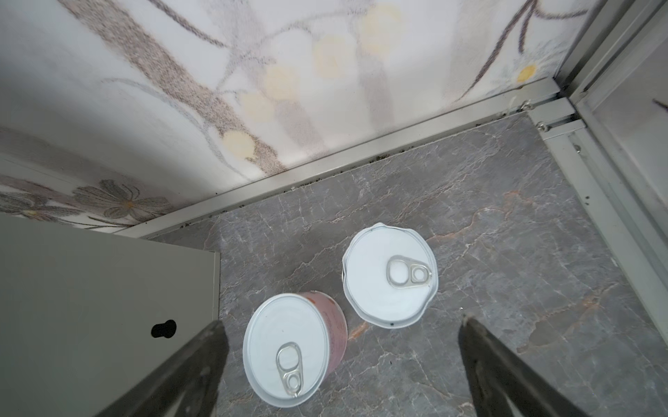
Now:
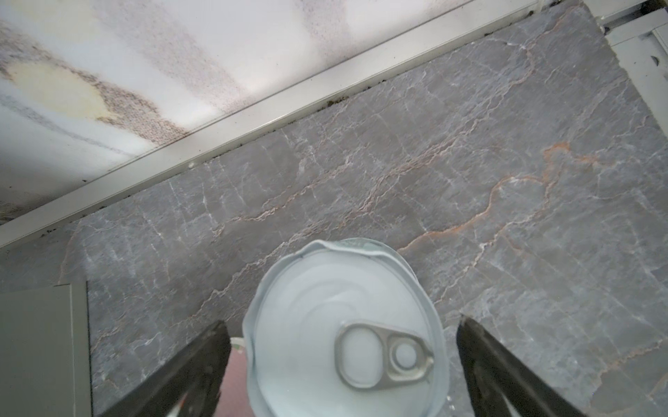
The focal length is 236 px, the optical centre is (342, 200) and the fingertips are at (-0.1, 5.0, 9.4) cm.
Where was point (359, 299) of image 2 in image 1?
[398, 247]
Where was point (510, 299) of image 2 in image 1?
[483, 277]
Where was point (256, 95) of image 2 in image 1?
[332, 150]
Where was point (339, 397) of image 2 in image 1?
[387, 290]
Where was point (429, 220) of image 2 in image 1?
[436, 229]
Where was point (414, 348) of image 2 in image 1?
[423, 271]
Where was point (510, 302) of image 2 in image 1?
[483, 278]
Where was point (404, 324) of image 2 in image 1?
[419, 259]
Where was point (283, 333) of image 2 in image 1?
[362, 262]
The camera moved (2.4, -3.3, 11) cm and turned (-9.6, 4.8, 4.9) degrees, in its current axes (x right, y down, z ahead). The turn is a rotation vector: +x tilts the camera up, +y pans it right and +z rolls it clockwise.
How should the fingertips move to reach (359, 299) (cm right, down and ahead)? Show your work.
Match in image 1: (398, 247)
Lens distortion: small
Corrected for the turn = (398, 247) rotated by (9.6, -4.8, -4.9) degrees = (379, 203)
Disparity in y = 203 - 299 = -96 px
Pixels from centre = 203 - 200 = 3 px
Depth = (focal length * move down - pixels from centre * move ahead) / disparity = (236 * (-3.3) - 3 * 11) / (-96) = (-778.8 - 33) / (-96) = -811.8 / (-96) = 8.5 cm
Right of the camera ~ 0.6 cm
Down from the camera ~ 3.3 cm
Offset = (right, down, depth) - fingertips = (0.6, 3.3, 8.5) - (-0.1, 5.0, 9.4) = (0.7, -1.7, -0.9) cm
Between the fingers? no
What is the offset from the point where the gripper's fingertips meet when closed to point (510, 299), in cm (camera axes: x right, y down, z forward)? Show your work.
Match in image 1: (483, 277)
Lens distortion: small
Corrected for the turn = (483, 277) rotated by (9.6, -4.8, -4.9) degrees = (457, 222)
Disparity in y = 222 - 299 = -77 px
Pixels from centre = 222 - 200 = 22 px
Depth = (focal length * move down - pixels from centre * move ahead) / disparity = (236 * (-3.3) - 22 * 11) / (-77) = (-778.8 - 242) / (-77) = -1020.8 / (-77) = 13.3 cm
Right of the camera ~ 9.5 cm
Down from the camera ~ 5.2 cm
Offset = (right, down, depth) - fingertips = (9.5, 5.2, 13.3) - (-0.1, 5.0, 9.4) = (9.6, 0.2, 3.9) cm
Between the fingers? no
